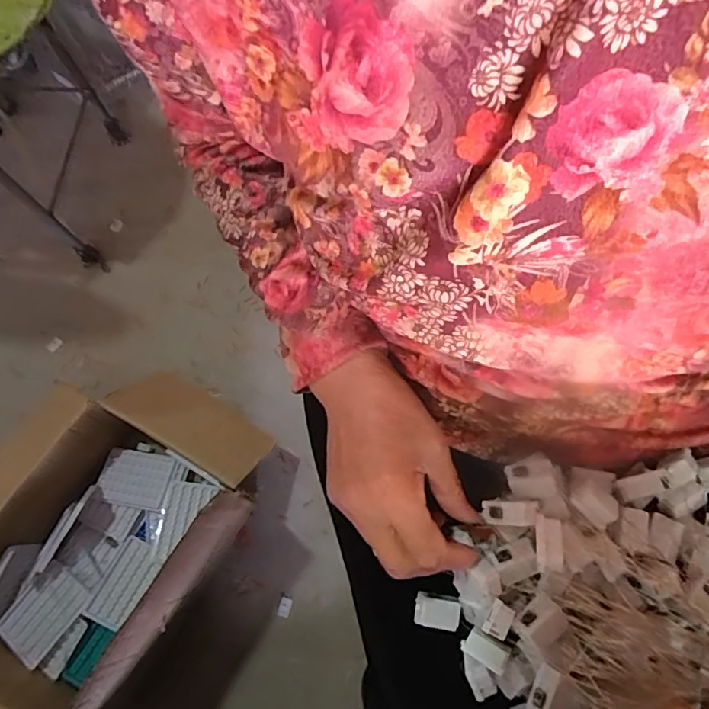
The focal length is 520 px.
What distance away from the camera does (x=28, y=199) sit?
3.024 feet

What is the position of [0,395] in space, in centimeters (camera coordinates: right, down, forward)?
(-75.1, 8.6, 109.5)

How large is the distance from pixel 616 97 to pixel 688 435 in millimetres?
234

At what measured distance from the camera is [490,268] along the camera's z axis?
0.680 ft

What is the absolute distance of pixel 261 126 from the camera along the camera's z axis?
0.223 metres

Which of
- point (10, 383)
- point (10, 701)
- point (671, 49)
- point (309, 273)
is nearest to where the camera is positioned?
point (671, 49)

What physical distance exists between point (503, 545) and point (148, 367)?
0.831 meters

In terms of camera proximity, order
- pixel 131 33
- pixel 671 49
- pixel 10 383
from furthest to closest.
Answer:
pixel 10 383, pixel 131 33, pixel 671 49

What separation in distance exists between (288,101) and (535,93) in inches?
3.77

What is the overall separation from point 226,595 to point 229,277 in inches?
23.60

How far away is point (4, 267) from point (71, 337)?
237 mm

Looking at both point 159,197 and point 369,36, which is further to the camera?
point 159,197

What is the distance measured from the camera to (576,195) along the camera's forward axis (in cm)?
16.9

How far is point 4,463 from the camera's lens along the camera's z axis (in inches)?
32.41

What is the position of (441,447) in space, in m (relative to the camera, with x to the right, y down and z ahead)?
(0.050, 0.054, 0.299)

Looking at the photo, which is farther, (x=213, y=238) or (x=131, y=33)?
(x=213, y=238)

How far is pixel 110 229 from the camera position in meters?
1.099

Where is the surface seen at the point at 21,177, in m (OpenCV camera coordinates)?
(-0.586, -0.312, 0.910)

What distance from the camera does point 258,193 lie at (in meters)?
0.331

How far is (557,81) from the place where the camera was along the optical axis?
0.144 metres

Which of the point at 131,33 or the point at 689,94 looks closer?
the point at 689,94

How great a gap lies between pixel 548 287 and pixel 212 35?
0.163m

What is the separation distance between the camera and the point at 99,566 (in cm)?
83.7
